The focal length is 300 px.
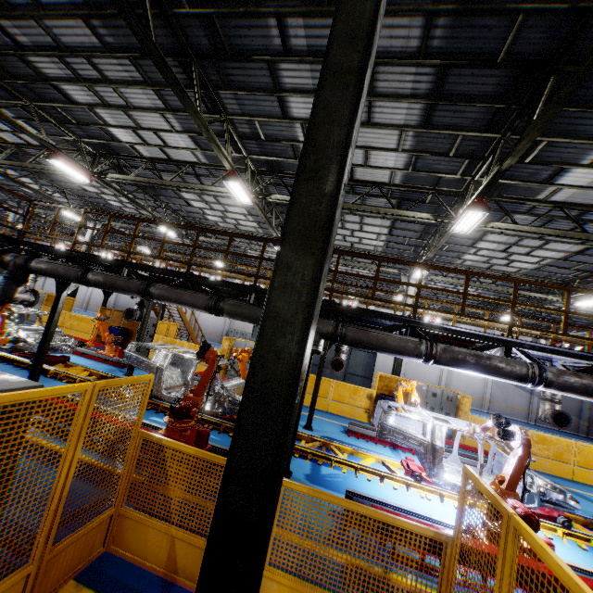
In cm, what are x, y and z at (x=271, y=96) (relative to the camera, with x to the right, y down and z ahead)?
(-65, -531, 788)

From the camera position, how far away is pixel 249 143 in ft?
33.2

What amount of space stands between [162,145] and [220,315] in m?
8.30

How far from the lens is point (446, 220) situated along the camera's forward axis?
10008mm

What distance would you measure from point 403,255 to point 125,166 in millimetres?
15344

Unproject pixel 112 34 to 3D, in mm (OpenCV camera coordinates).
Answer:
(-4405, -6269, 7102)

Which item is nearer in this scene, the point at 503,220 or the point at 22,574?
the point at 22,574

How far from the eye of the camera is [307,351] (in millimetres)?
2545

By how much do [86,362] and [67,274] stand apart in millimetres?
6462

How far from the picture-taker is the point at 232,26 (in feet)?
20.5

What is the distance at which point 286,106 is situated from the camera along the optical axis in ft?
26.5

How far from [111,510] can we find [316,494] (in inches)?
104

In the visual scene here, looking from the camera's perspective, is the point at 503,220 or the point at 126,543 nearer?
the point at 126,543

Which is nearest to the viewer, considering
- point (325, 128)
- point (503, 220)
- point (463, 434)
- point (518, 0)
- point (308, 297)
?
point (308, 297)

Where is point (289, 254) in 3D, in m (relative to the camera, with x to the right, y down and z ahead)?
(-0.06, -0.37, 2.58)

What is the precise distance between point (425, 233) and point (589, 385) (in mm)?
9457

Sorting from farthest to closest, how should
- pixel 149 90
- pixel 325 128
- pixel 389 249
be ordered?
pixel 389 249 > pixel 149 90 > pixel 325 128

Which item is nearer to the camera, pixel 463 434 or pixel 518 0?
pixel 518 0

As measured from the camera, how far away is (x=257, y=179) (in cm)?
1216

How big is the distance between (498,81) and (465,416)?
41.4 ft

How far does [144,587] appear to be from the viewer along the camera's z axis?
342 cm

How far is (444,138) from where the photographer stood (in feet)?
26.1

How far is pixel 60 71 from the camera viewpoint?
345 inches
